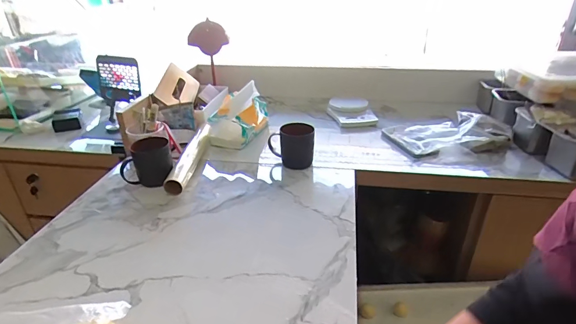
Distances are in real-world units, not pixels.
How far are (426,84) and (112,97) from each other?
3.250 ft

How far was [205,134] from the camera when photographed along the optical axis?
989 mm

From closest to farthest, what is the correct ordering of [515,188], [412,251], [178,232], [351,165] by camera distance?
1. [178,232]
2. [515,188]
3. [412,251]
4. [351,165]

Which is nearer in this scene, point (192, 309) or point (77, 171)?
point (192, 309)

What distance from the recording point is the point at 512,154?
2.824 feet

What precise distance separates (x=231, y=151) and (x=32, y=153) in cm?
56.2

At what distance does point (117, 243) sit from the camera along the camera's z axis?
639mm

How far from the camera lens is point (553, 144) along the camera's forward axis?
757 mm

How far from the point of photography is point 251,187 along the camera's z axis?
0.783 meters

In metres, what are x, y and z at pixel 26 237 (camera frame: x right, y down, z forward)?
(-0.843, 0.243, 1.139)

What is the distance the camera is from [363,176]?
85.5cm

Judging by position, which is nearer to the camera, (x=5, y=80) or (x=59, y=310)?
(x=59, y=310)

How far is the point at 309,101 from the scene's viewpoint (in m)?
1.223

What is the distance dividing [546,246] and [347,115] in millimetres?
818

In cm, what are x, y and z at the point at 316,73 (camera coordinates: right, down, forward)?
(9.5, -29.6, 118.6)

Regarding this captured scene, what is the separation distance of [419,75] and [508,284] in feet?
2.764

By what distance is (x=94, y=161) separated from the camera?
97.5 centimetres

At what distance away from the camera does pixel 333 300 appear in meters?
0.521

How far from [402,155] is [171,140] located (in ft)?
1.977

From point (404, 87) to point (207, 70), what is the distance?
0.705 metres

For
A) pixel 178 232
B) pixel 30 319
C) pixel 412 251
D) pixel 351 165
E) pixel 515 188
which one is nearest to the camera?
pixel 30 319

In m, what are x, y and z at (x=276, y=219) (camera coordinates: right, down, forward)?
(-0.023, 0.113, 0.694)

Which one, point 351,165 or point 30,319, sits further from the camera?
point 351,165
